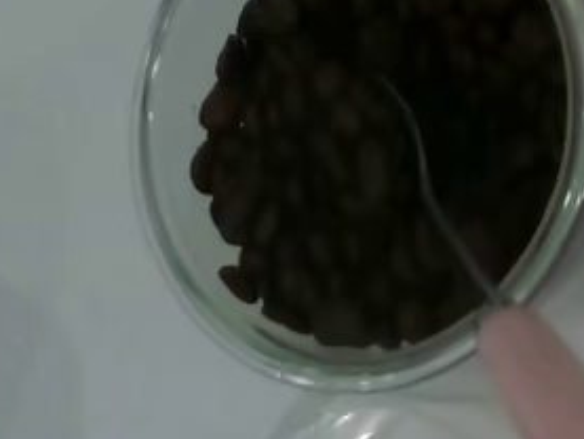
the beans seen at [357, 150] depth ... 0.219m.
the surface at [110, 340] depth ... 0.339m.
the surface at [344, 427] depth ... 0.298m.
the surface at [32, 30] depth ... 0.358m.
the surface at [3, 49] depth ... 0.365m.
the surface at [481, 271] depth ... 0.204m.
